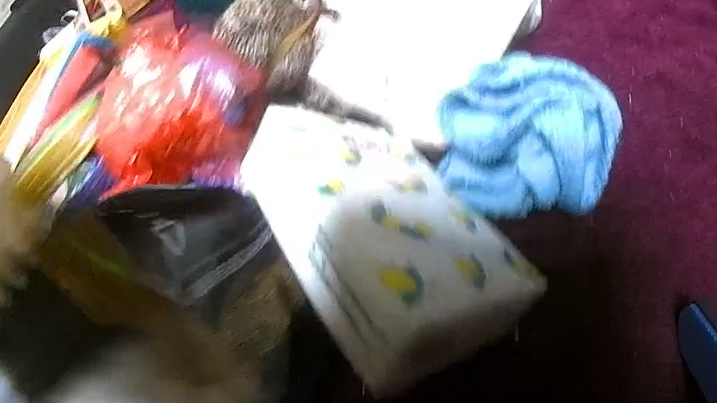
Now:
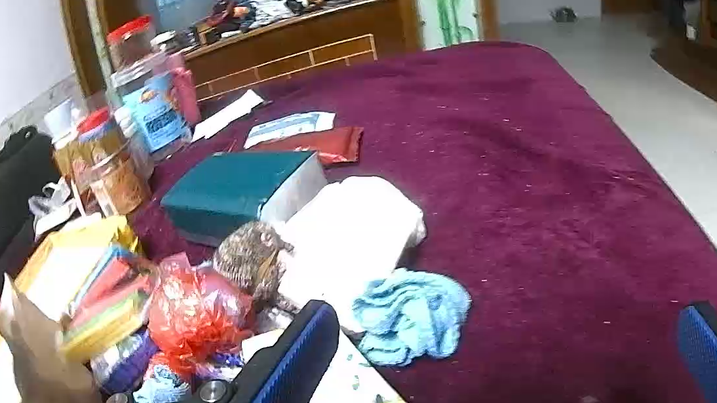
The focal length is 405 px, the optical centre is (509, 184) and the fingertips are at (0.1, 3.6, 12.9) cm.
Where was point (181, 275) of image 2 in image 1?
[152, 40]
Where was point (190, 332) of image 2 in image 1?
[147, 129]
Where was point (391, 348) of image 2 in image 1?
[496, 185]
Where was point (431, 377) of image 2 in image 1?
[557, 247]
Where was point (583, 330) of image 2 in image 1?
out of view
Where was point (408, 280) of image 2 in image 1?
[553, 71]
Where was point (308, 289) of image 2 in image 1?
[355, 82]
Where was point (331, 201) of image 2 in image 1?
out of view
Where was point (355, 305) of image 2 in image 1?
[445, 103]
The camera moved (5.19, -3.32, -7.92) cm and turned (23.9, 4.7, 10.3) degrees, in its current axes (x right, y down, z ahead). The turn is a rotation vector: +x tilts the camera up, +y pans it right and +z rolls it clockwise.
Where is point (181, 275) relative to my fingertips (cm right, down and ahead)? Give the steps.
Same point in image 1: (152, 40)
Lens distortion: too large to triangulate
Depth ≈ 15.6 cm
Right of the camera ≈ -17.3 cm
Down from the camera ≈ 4.8 cm
Offset = (right, down, depth) - fingertips = (-17.3, 4.8, 15.6) - (0.1, 3.6, 12.9) = (-17.4, 1.2, 2.7) cm
Would the fingertips close on that exact spot? no
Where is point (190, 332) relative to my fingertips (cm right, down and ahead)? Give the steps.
Same point in image 1: (147, 129)
Lens distortion: too large to triangulate
Depth ≈ 14.0 cm
Right of the camera ≈ -15.4 cm
Down from the camera ≈ 7.1 cm
Offset = (right, down, depth) - fingertips = (-15.4, 7.1, 14.0) - (0.1, 3.6, 12.9) = (-15.5, 3.5, 1.1) cm
Would the fingertips close on that exact spot? no
